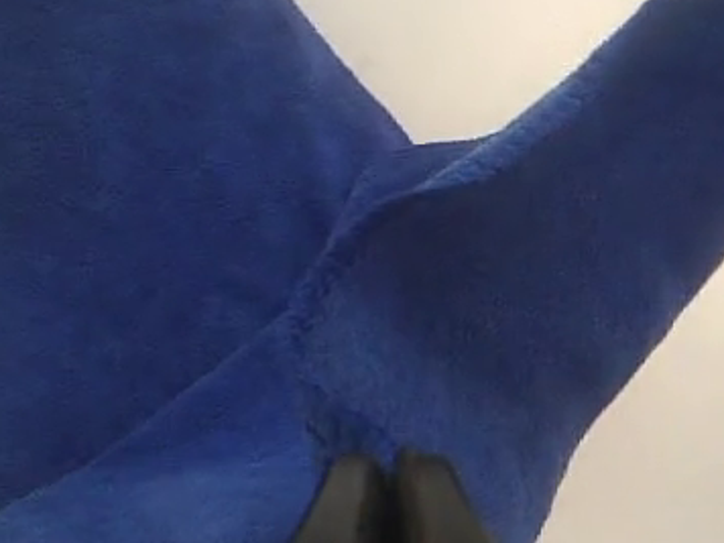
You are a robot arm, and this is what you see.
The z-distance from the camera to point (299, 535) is 9.5 centimeters.
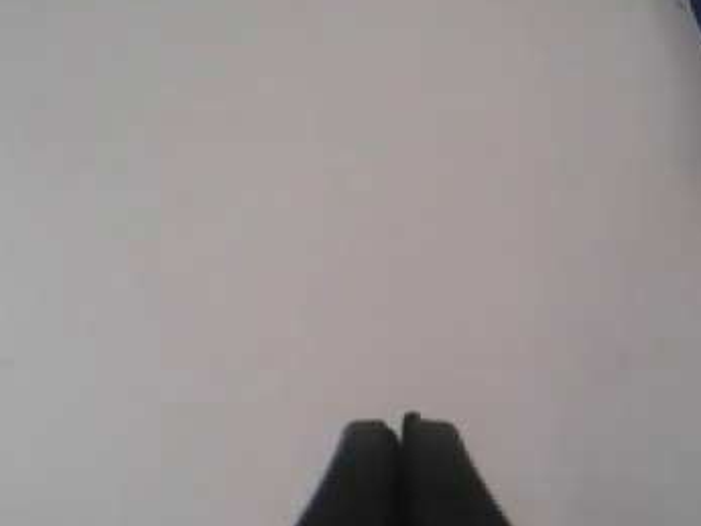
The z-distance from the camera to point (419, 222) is 30.7 centimeters.
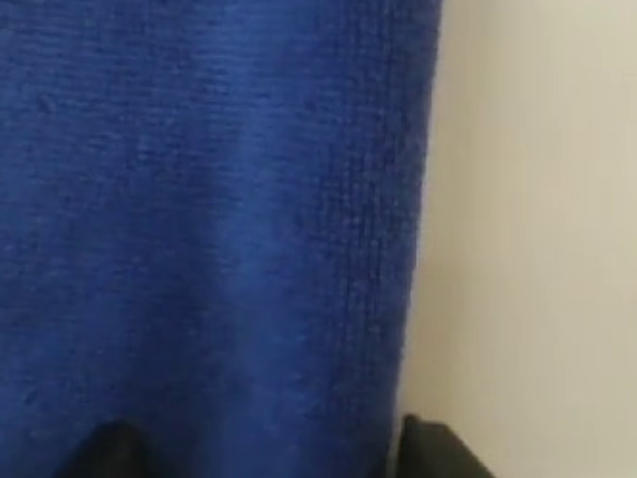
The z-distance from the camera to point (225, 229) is 11.2 centimeters.
